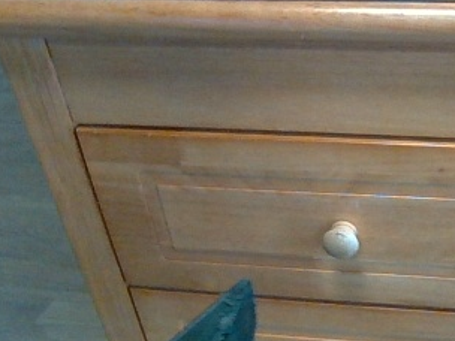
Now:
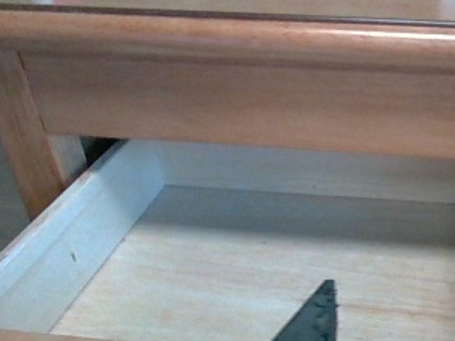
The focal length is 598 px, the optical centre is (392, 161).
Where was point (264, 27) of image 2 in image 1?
[294, 7]
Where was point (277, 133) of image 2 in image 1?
[307, 117]
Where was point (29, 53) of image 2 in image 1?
[56, 40]
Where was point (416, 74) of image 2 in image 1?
[449, 52]
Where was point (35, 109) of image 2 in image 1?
[62, 98]
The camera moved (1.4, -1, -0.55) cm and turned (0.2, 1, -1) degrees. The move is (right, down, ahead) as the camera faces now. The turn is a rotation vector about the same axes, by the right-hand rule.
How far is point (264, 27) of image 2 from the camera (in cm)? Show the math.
Same point in image 1: (294, 7)
Lens distortion: small
With the camera's turn undone = (294, 7) rotated by (-0.2, -1, 1) degrees = (286, 7)
Parallax in x = 286 - 264 = 22 px
Pixels from centre = 286 - 392 = -106 px
Depth = (focal length * move right - pixels from centre * move ahead) / parallax = (598 * 1.4 - (-106) * (-0.55)) / 22 = (837.2 - 58.3) / 22 = 778.9 / 22 = 35.4 cm
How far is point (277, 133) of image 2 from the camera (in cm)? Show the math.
Same point in image 1: (307, 117)
Lens distortion: small
With the camera's turn undone = (307, 117) rotated by (-0.2, -1, 1) degrees = (297, 117)
Parallax in x = 297 - 277 = 20 px
Pixels from centre = 297 - 392 = -95 px
Depth = (focal length * move right - pixels from centre * move ahead) / parallax = (598 * 1.4 - (-95) * (-0.55)) / 20 = (837.2 - 52.25) / 20 = 784.95 / 20 = 39.2 cm
